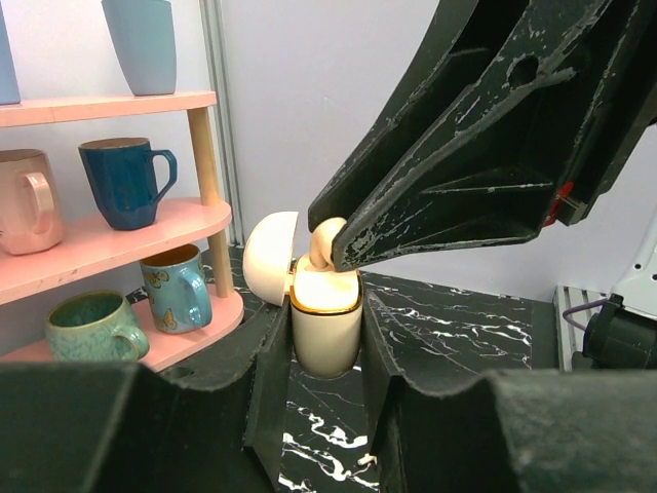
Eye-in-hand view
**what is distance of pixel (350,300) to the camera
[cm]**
12.0 cm

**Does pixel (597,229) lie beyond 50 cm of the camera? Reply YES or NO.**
YES

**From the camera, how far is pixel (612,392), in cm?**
3.2 cm

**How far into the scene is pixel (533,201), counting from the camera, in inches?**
5.7 in

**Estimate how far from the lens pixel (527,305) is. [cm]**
70.1 cm

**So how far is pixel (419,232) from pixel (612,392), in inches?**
4.5 in

